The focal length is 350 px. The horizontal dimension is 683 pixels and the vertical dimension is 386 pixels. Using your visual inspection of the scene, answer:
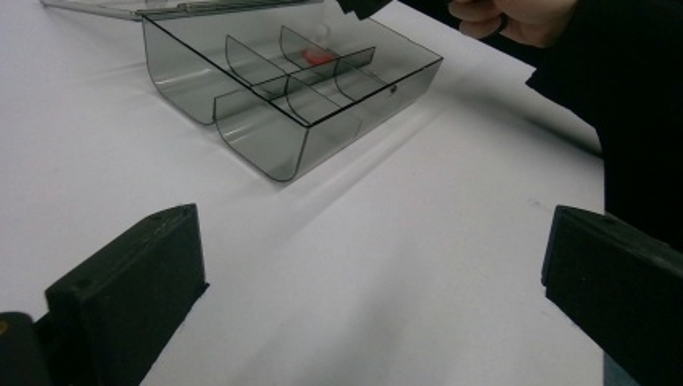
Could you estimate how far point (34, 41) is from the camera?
223mm

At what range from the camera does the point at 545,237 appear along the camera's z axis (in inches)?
9.17

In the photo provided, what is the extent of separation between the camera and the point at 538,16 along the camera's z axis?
26.4 centimetres

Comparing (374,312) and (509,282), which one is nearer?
(374,312)

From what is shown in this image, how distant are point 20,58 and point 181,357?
0.690ft

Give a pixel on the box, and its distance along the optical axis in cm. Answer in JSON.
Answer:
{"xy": [290, 89], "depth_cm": 24.0}

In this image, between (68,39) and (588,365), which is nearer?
(588,365)

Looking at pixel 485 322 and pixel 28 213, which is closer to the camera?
pixel 28 213

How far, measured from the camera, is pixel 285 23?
289mm

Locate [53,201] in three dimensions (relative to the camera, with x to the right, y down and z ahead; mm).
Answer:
(-124, 4, 150)

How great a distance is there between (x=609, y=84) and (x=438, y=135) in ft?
0.50

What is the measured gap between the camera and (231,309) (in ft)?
0.46

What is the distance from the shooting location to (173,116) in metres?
0.21

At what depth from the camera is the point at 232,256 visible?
0.514 feet

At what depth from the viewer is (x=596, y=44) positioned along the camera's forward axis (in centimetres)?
28.2

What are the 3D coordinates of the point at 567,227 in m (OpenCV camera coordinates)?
(0.048, 0.007, 0.074)

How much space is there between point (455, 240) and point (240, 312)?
0.418 feet

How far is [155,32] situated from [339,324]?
0.18 metres

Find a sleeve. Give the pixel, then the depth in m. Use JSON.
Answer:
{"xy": [637, 121], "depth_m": 0.300}
